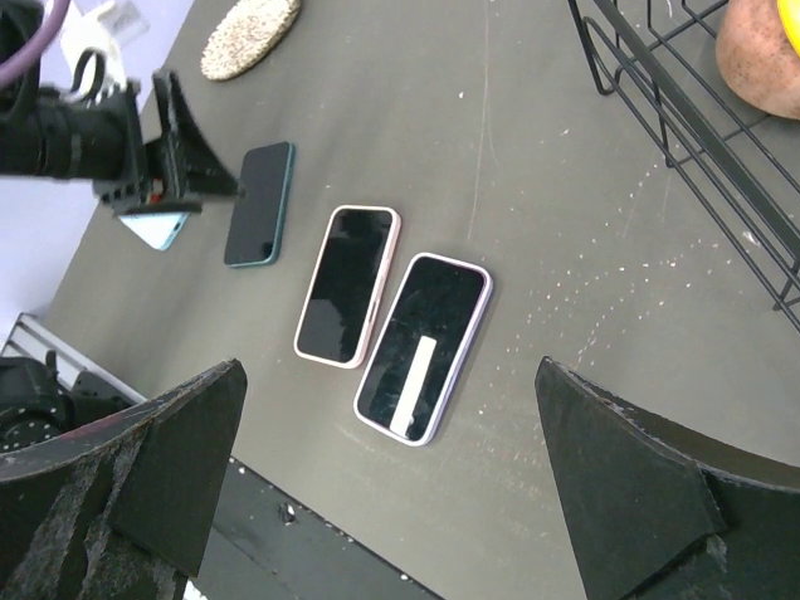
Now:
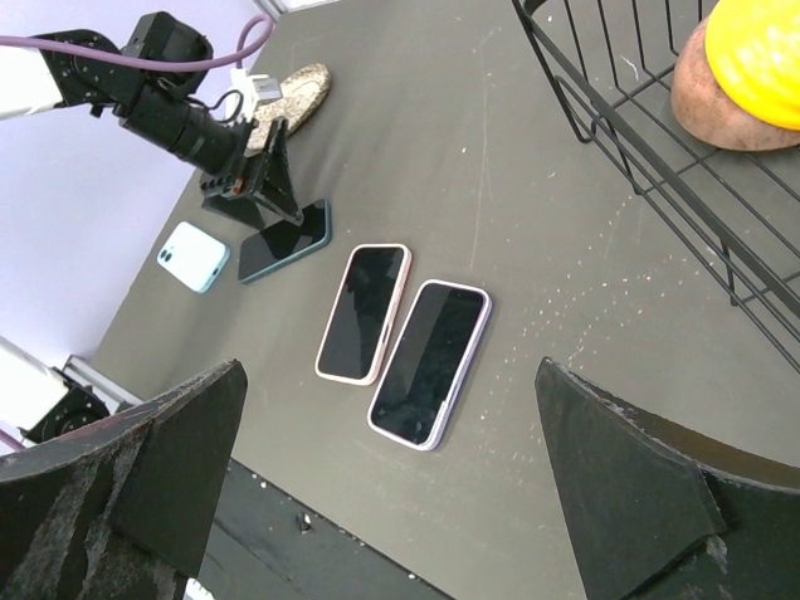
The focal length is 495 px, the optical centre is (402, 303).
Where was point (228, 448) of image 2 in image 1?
on the gripper
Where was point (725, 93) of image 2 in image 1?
[793, 50]
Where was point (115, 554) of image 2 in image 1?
on the gripper
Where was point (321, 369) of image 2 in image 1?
[300, 347]
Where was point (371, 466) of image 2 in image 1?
[359, 457]
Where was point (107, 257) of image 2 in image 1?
[51, 204]
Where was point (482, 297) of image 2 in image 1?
[482, 277]
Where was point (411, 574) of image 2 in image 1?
[404, 574]
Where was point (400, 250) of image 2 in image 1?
[388, 214]
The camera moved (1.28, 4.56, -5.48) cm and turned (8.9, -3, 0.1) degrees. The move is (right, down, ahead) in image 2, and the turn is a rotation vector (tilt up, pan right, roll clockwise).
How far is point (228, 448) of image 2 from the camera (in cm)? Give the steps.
Match in image 1: it moves with the camera, so can't triangulate
Estimated depth ~ 13.5 cm
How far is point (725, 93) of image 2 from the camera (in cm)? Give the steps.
Match in image 1: (793, 50)
Lens distortion: small
Without the rotation = (793, 50) rotated by (-8.9, 3, -0.1) degrees = (809, 132)
Disparity in x = 809 - 725 = 84 px
Pixels from centre = 809 - 402 = 407 px
Depth = (focal length * move right - pixels from centre * move ahead) / disparity = (495 * 1.28 - 407 * (-5.48)) / 84 = (633.6 - (-2230.36)) / 84 = 2863.96 / 84 = 34.1 cm
